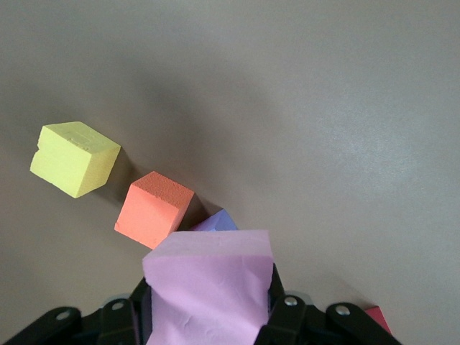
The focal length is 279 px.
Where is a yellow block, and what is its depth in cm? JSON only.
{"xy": [74, 158], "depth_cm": 29.8}
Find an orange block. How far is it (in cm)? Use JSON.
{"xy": [153, 209], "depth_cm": 29.9}
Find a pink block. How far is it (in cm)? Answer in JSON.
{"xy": [209, 294], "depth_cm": 13.0}
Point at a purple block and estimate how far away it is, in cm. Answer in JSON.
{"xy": [219, 222], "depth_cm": 31.6}
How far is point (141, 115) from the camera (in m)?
0.335
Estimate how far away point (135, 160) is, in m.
0.352
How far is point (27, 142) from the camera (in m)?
0.369
